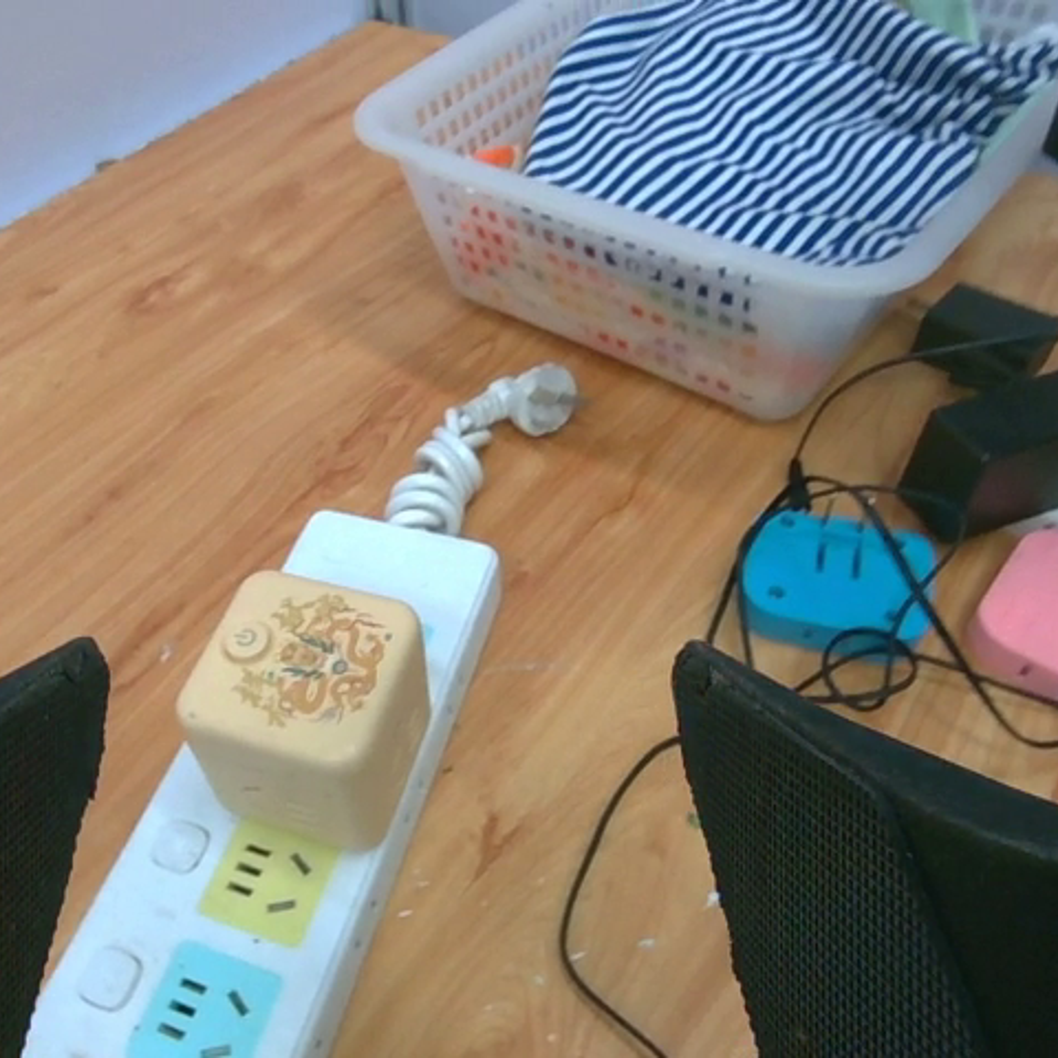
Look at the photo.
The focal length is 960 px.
1. To stop the white power strip from being pushed sideways into the black plug at x=973, y=318, which side of the white power strip should a stopper go on, left or right, as the camera sees it?
Right
2. Suppose a person claims the beige plug at x=305, y=699 is farther from the lens than the black plug at x=973, y=318. Is that person right or wrong?
Wrong
3. If the black plug at x=973, y=318 were nudged slightly leftward in the image, would it get farther sideways from the beige plug at x=305, y=699?
No
4. Which vertical line of a 3x3 composition grid lies closer to the white power strip: left or right?
Left
5. A laser rangefinder at the camera fires one pulse that strikes both the white power strip and the black plug at x=973, y=318. Does the reflection off the white power strip come back earlier?
Yes
